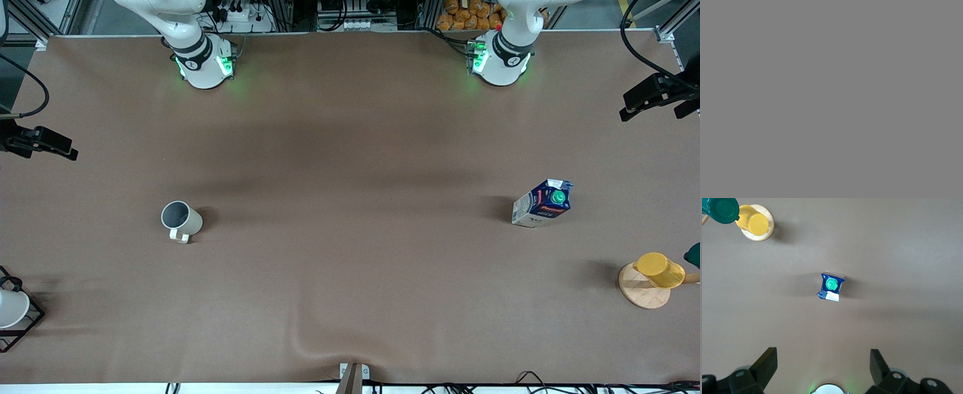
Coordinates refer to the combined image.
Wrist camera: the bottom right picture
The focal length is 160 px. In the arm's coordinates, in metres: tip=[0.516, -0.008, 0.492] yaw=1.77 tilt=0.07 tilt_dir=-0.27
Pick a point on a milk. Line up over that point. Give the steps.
Milk: pixel (832, 287)
Where the gripper would land: (835, 294)
Offset right in the picture ≈ -0.004 m
Offset up in the picture ≈ 0.048 m
Picture right, in the arm's axes = (cos(yaw), sin(yaw)) = (cos(1.77), sin(1.77)) = (-0.198, 0.980)
Picture up, in the arm's axes = (-sin(yaw), cos(yaw)) = (-0.980, -0.198)
Move = offset right × picture right + offset up × picture up = -0.004 × (-0.198, 0.980) + 0.048 × (-0.980, -0.198) = (-0.046, -0.013) m
Target = tip + move = (0.516, -0.008) + (-0.046, -0.013) = (0.470, -0.021) m
Length of the move = √((-0.046)² + (-0.013)²) = 0.048 m
Lined up to begin with (within 0.02 m)? 0.048 ≥ 0.02, so no
